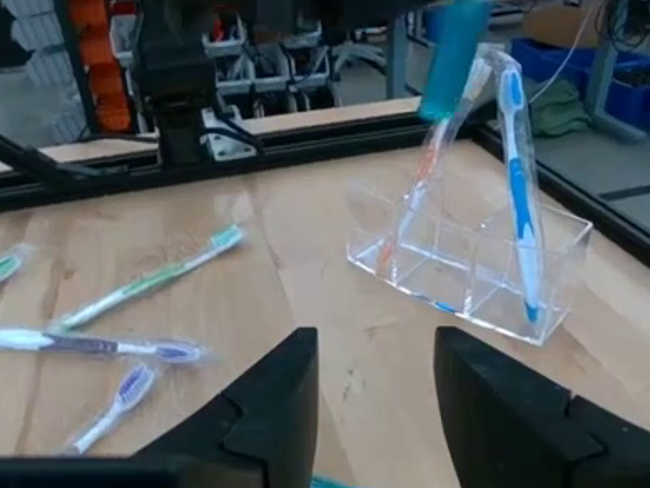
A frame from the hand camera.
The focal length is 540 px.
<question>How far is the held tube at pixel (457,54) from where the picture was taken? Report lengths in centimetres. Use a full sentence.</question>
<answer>From where the picture was taken, the held tube at pixel (457,54) is about 30.2cm away.</answer>
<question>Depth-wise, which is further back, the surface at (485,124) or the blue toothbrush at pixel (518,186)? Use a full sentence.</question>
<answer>Ranking the surface at (485,124) and the blue toothbrush at pixel (518,186) by depth, the farther comes out as the surface at (485,124).</answer>
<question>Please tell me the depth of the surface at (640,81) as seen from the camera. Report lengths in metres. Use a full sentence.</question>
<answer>From where the picture was taken, the surface at (640,81) is about 3.032m away.</answer>
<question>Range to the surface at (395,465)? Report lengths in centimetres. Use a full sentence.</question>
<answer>Relative to the camera, the surface at (395,465) sits at a depth of 30.7cm.</answer>
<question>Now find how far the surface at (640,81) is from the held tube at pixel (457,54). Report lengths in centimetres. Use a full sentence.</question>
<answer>The surface at (640,81) lies at a distance from the held tube at pixel (457,54) of about 331.5cm.</answer>
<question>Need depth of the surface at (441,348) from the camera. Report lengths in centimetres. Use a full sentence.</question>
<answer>The surface at (441,348) has a depth from the camera of 9.9cm.</answer>
